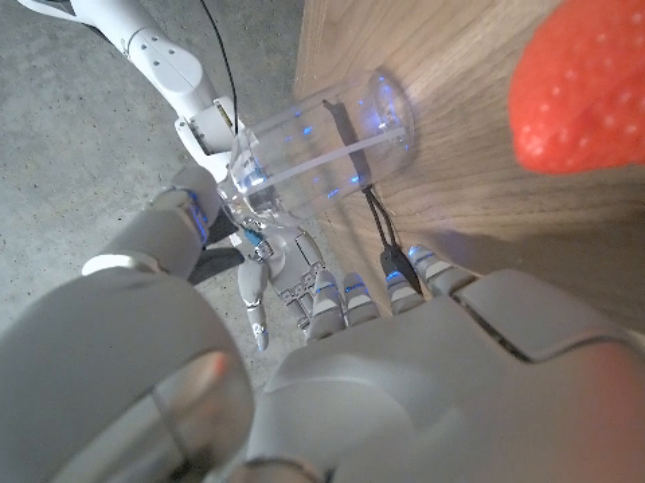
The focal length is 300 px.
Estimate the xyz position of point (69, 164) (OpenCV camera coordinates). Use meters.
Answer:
(-0.654, -0.185, 0.877)

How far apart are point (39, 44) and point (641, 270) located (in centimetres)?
117.8

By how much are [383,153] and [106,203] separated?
0.95 m

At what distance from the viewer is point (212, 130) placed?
424 mm

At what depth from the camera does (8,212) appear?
871mm

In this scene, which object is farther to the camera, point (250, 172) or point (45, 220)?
point (45, 220)

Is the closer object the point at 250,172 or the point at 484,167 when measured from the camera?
the point at 484,167

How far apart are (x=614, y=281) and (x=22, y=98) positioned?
1.17 metres

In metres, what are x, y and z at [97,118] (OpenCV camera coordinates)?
(-0.583, -0.296, 0.874)

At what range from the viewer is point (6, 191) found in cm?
86.4

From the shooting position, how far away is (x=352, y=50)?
0.22m

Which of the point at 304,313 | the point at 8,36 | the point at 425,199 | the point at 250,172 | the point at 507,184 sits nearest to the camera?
the point at 507,184

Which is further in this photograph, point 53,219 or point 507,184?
point 53,219

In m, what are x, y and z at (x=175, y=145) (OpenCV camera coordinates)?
(-0.406, -0.248, 0.908)

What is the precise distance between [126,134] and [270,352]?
2.316 feet

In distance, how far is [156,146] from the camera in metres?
0.90

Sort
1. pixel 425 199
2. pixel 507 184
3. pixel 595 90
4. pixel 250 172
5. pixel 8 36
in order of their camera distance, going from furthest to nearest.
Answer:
pixel 8 36
pixel 425 199
pixel 250 172
pixel 507 184
pixel 595 90

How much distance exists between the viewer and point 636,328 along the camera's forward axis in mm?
102

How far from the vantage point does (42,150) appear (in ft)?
2.84

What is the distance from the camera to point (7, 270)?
0.89m

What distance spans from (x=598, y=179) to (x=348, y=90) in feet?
0.44

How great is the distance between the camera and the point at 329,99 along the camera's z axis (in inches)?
7.07

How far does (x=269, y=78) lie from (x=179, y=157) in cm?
33.5
